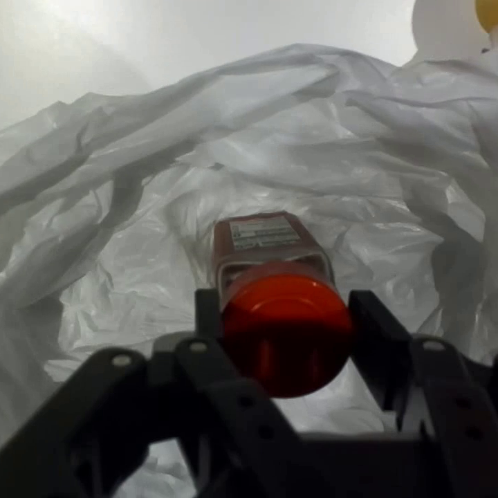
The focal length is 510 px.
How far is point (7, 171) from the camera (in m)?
0.256
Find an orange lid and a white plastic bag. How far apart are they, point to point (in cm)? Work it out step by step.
Orange lid: at (285, 313), depth ≈ 15.6 cm
White plastic bag: at (328, 135), depth ≈ 24.7 cm
Offset across the image ≈ 8.4 cm
Depth offset = 24.7 − 15.6 = 9.1 cm
Total distance = √(offset across the image² + depth offset²) = √(8.4² + 9.1²) = 12.4 cm
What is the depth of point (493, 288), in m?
0.263
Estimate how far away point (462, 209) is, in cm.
25.5
